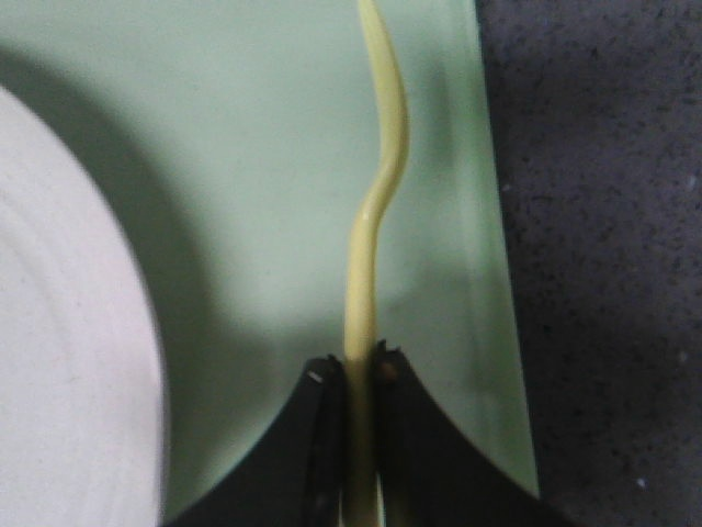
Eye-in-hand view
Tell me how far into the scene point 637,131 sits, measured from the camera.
16.1 centimeters

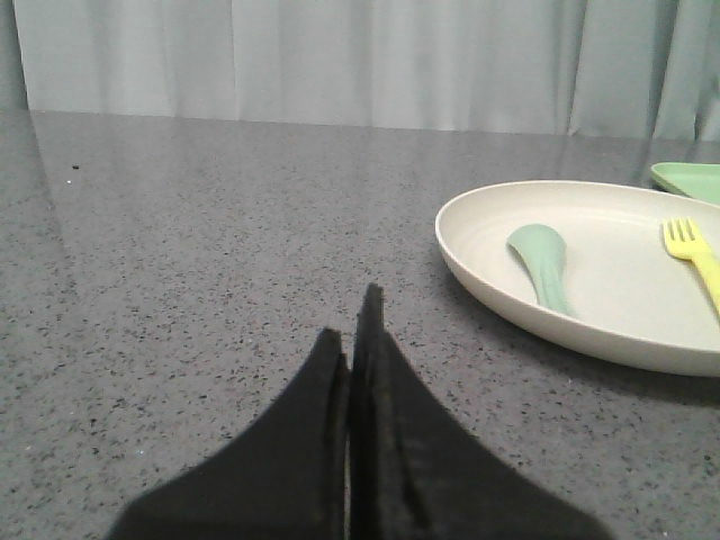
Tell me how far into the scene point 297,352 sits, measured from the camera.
26.7 centimeters

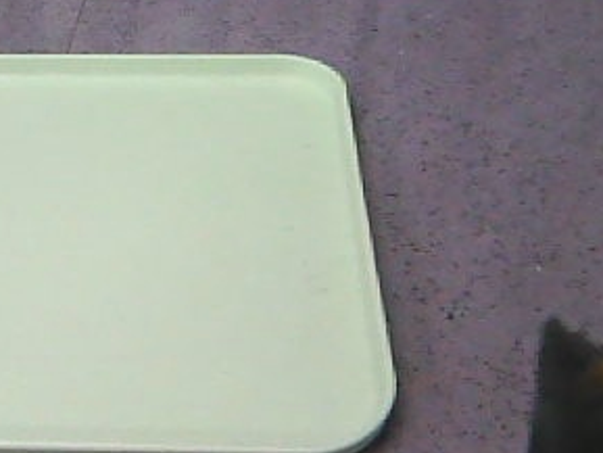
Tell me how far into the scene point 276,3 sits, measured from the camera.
63.6 centimeters

